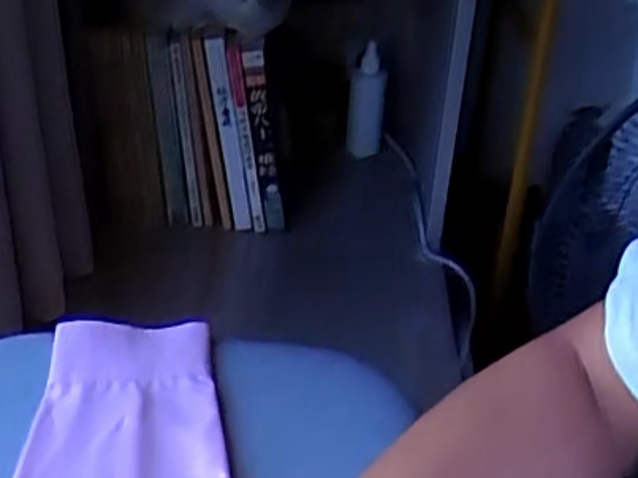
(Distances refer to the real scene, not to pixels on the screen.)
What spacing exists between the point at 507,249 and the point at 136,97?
489 mm

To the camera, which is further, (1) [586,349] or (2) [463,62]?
(2) [463,62]

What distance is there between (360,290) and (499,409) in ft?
2.35

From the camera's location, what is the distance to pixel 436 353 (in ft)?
3.79

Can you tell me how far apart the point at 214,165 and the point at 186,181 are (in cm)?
4.2

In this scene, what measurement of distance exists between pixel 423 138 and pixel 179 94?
42.7 centimetres

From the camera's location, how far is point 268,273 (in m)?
1.13

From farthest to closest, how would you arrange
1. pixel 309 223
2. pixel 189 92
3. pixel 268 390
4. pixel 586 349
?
pixel 309 223, pixel 189 92, pixel 268 390, pixel 586 349

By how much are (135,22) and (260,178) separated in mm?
235

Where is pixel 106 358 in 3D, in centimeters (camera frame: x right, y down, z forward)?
(-14.4, 8.1, 61.8)

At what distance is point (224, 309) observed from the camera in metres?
1.12

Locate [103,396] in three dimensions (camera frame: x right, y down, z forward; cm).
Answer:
(-14.1, 10.3, 59.7)

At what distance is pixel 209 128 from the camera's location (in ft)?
3.59

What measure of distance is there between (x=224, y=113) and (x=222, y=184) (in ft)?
0.51

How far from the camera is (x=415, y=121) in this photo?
1301mm

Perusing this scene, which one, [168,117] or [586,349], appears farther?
[168,117]

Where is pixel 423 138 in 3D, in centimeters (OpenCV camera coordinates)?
(15.2, -14.6, 132.4)

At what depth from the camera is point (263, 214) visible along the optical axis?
1.10 m

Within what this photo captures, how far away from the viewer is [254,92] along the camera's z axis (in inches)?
39.77

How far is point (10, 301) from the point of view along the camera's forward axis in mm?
901

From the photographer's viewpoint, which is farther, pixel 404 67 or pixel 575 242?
pixel 404 67

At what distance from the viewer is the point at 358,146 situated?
129.2cm

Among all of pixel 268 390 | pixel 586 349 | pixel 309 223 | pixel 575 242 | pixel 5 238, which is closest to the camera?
pixel 586 349
